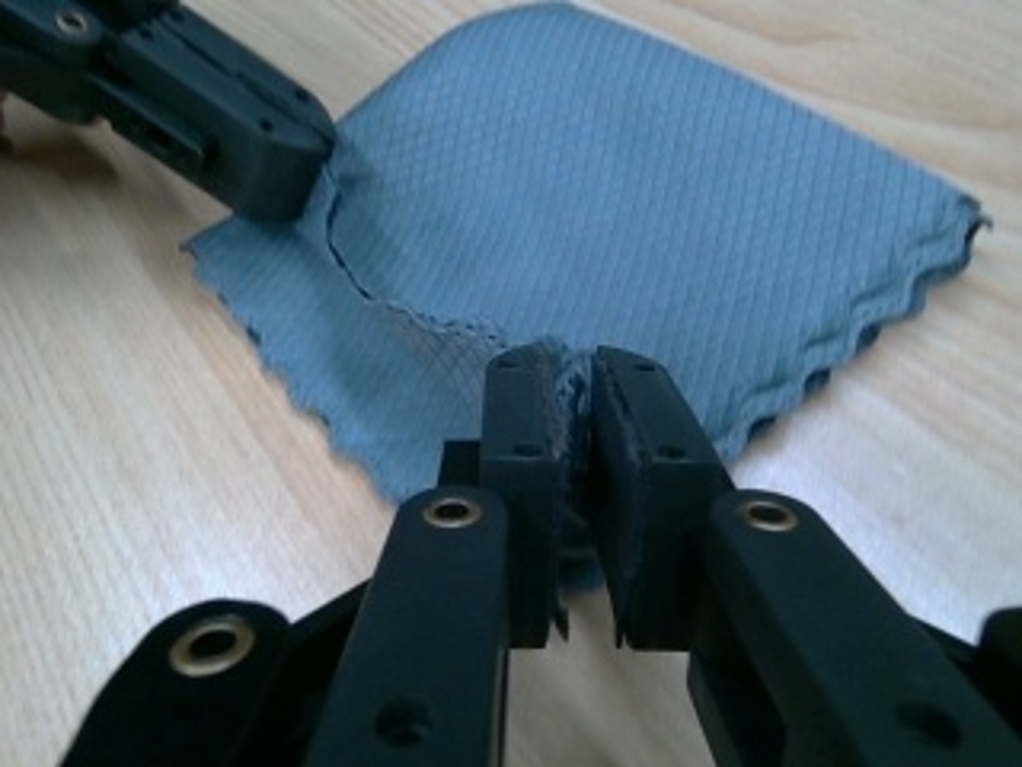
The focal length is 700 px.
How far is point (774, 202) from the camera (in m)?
0.127
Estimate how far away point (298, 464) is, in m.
0.132
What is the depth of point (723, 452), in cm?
10.9
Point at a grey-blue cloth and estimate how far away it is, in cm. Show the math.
Position in the image: (582, 196)
Edges: (337, 449), (775, 96)
Span in pixels = √((775 - 337)² + (449 - 96)²) = 563 px
Actual span ≈ 11.5 cm
Distance = focal length · actual span / span in pixels = 700 · 11.5 / 563 = 14.3 cm
